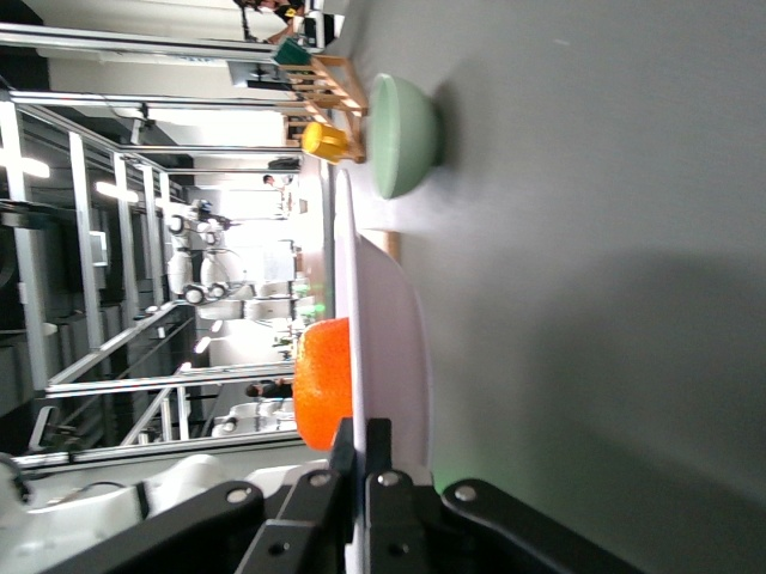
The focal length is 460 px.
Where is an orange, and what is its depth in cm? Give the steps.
Location: (323, 359)
Endpoints: (322, 321), (322, 449)
Size in the image = 449 − 321 = 128 px
Actual size ≈ 5.8 cm
Distance = focal length × actual size ÷ size in the image = 460 × 5.8 ÷ 128 = 20.8 cm
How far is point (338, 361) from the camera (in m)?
0.200
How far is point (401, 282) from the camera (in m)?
0.191
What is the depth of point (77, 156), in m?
2.414
